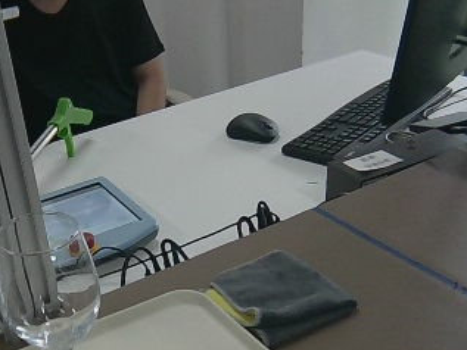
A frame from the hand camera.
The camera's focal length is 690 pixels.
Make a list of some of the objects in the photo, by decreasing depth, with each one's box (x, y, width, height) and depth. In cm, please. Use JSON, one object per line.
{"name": "black keyboard", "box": [281, 81, 108, 84], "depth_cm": 134.9}
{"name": "black computer mouse", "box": [225, 112, 53, 31], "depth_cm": 134.7}
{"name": "green plastic clamp", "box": [49, 97, 44, 60], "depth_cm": 129.2}
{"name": "gray cloth", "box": [212, 250, 146, 97], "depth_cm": 71.5}

